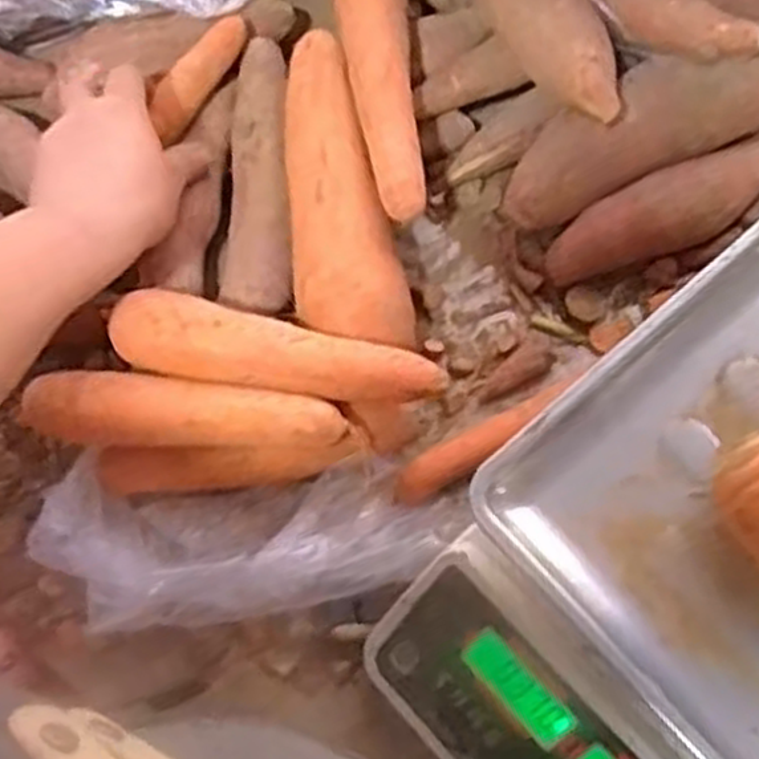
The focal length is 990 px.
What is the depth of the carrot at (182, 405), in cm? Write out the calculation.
Edges: (18, 411), (339, 411)
Real size: about 17.3 cm
Apparent size = 339 - 18 = 321 px
Depth = focal length * real size / apparent size = 990 * 17.3 / 321 = 53.4 cm
